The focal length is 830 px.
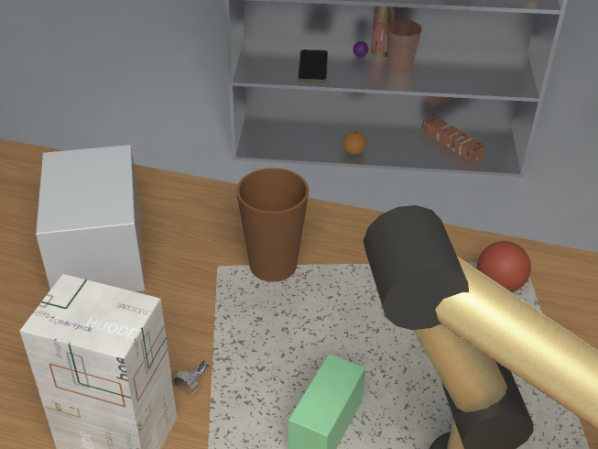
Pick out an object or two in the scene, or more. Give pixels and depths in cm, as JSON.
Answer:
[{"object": "cup", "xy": [272, 228], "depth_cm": 85.7}, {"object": "box", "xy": [103, 372], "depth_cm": 64.6}, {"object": "block", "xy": [326, 410], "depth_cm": 72.7}, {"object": "bolt", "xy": [190, 378], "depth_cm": 78.9}]

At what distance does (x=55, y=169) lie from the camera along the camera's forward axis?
910mm

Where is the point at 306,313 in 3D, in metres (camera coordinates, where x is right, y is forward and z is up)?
(0.008, 0.885, -0.096)

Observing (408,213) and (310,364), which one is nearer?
(408,213)

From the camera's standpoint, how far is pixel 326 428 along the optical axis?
0.713 metres

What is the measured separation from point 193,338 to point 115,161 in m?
0.221

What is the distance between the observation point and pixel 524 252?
35.04 inches

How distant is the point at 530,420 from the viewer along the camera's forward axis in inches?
24.70

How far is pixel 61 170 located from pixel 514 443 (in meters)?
0.553

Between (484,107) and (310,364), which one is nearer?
(310,364)

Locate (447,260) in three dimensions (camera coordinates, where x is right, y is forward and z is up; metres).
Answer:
(0.091, 0.513, -0.022)

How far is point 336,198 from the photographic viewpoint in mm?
2210

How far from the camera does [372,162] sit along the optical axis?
2.316 metres

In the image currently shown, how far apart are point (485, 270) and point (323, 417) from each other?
271mm

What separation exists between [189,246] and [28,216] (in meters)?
0.206

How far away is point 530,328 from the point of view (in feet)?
1.714

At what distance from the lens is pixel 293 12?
228.5 cm
